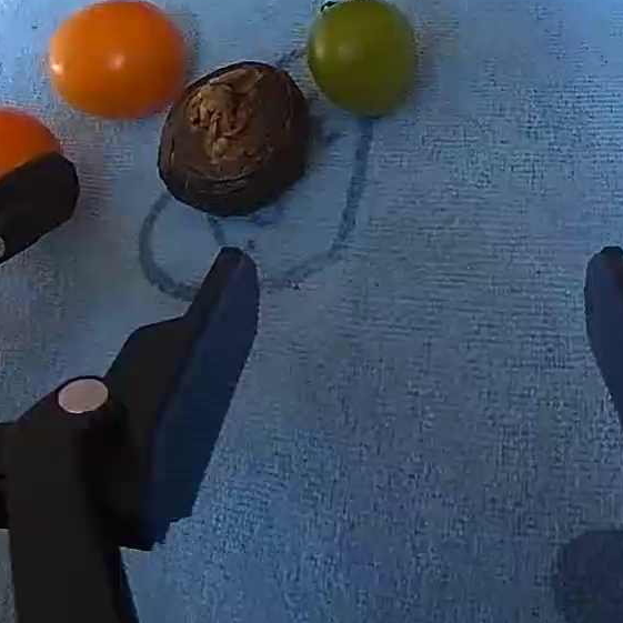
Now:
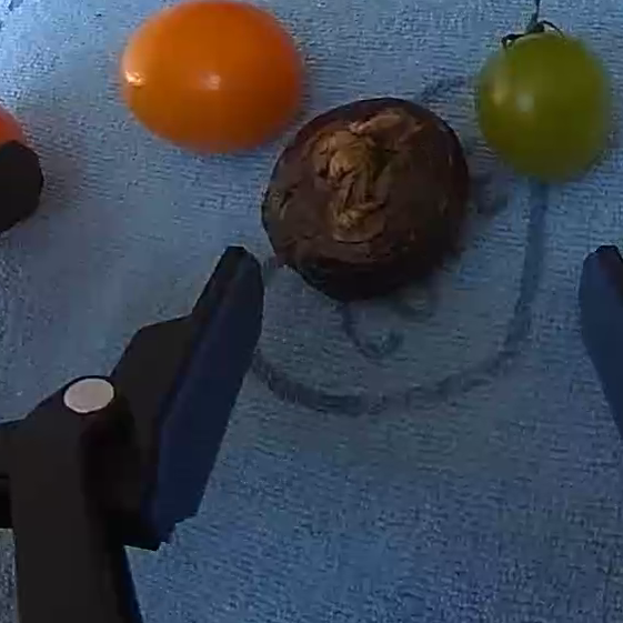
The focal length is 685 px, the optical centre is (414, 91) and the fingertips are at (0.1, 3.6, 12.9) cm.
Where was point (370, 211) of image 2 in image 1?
[230, 141]
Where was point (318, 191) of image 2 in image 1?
[194, 134]
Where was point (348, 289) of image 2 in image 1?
[219, 209]
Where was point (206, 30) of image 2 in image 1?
[109, 23]
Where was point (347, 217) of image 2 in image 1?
[215, 150]
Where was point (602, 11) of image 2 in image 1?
out of view
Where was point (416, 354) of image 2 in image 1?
[268, 252]
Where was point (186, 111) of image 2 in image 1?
[98, 88]
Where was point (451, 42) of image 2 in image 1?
[303, 20]
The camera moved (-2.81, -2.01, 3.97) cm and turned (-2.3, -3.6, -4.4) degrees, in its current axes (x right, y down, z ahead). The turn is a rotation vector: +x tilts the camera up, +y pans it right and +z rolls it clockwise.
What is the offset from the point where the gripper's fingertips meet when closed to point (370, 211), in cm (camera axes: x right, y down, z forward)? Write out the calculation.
Same point in image 1: (230, 141)
Lens distortion: small
Corrected for the turn = (230, 141) rotated by (2.3, 3.6, 4.4) degrees = (274, 101)
Shift in y = 101 − 211 = -110 px
Pixels from centre = 101 − 91 = 10 px
Depth = (focal length × move down − pixels from centre × move ahead) / shift = (685 × (-2.01) − 10 × 3.97) / (-110) = (-1376.85 − 39.7) / (-110) = -1416.55 / (-110) = 12.9 cm
Right of the camera = (x − centre x) × depth / focal length = (370 − 414) × 12.9 / 685 = -0.8 cm
Down from the camera = (y − centre y) × depth / focal length = (211 − 91) × 12.9 / 685 = 2.3 cm
Offset = (right, down, depth) − fingertips = (-0.8, 2.3, 12.9) − (0.1, 3.6, 12.9) = (-0.9, -1.3, 0.0) cm
If I closed now, would that point be between the fingertips? maybe
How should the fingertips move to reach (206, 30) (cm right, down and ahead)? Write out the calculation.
Same point in image 1: (109, 23)
Lens distortion: too large to triangulate
Estimated depth ≈ 14.6 cm
Right of the camera ≈ -4.6 cm
Down from the camera ≈ -1.3 cm
Offset = (right, down, depth) − fingertips = (-4.6, -1.3, 14.6) − (0.1, 3.6, 12.9) = (-4.7, -4.9, 1.7) cm
If I closed now, would that point be between the fingertips? no
